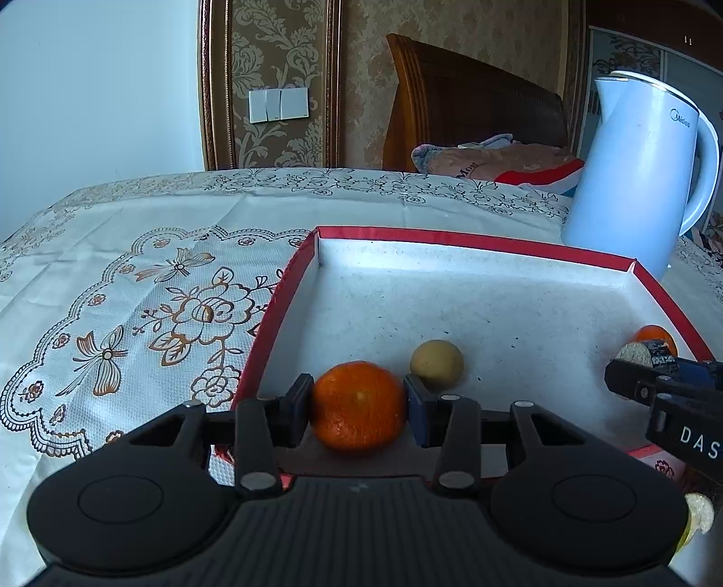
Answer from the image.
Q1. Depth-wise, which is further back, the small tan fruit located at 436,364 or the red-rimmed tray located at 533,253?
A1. red-rimmed tray

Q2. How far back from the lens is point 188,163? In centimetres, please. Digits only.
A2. 72.4

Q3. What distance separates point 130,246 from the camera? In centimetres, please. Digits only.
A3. 30.3

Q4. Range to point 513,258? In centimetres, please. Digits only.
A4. 25.9

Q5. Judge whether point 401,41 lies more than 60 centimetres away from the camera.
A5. Yep.

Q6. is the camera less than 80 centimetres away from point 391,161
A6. Nope.

